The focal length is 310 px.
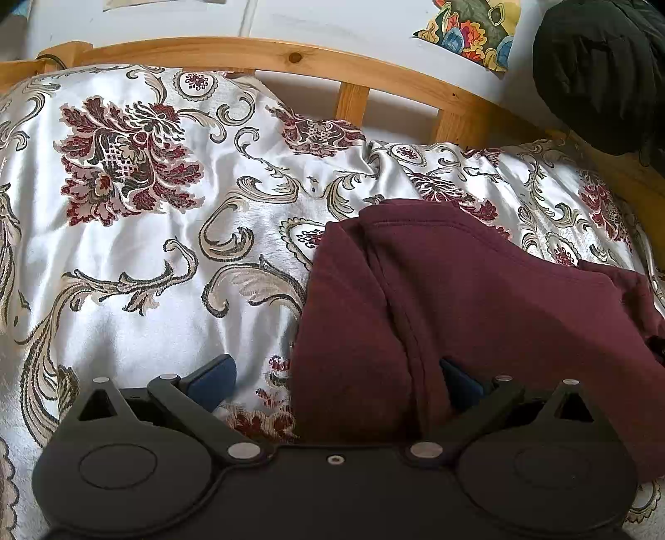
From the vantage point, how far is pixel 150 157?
226mm

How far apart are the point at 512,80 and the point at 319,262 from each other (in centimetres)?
66.9

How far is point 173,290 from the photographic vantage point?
161 mm

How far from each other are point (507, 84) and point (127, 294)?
0.76 meters

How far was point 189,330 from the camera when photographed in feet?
0.47

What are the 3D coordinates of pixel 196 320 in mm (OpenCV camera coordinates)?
(-75, 17, 152)

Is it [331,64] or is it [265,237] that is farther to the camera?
[331,64]

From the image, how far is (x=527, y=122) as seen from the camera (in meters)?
0.49

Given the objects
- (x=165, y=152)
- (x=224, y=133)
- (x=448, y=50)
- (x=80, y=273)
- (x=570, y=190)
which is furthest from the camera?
(x=448, y=50)

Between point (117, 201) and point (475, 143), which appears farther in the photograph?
point (475, 143)

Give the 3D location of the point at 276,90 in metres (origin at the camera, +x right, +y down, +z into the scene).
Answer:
(-0.099, -0.316, 0.419)

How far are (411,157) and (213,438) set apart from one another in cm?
43.9

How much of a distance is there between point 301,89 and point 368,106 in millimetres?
116

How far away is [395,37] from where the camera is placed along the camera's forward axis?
0.43 m

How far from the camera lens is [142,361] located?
0.11 meters

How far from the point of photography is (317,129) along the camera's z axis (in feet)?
1.35

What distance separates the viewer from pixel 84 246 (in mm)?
145

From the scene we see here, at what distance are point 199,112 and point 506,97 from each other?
617 mm

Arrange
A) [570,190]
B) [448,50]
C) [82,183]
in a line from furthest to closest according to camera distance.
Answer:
[448,50], [570,190], [82,183]

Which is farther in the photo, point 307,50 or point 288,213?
point 307,50

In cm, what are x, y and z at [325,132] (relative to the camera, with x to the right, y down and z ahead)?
(-1.7, -22.6, 41.3)

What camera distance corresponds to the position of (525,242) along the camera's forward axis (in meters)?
0.31

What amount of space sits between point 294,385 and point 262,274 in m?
0.08
